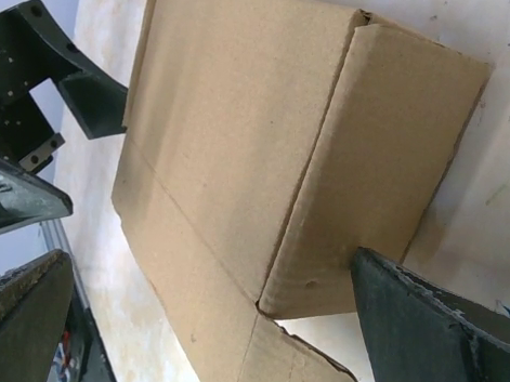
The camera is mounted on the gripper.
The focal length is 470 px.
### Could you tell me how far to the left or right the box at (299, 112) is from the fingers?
right 26mm

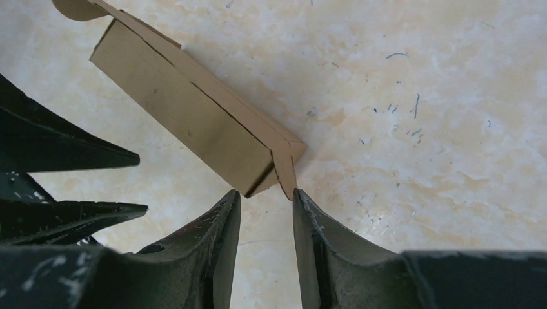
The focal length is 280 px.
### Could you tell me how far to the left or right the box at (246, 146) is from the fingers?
left 16mm

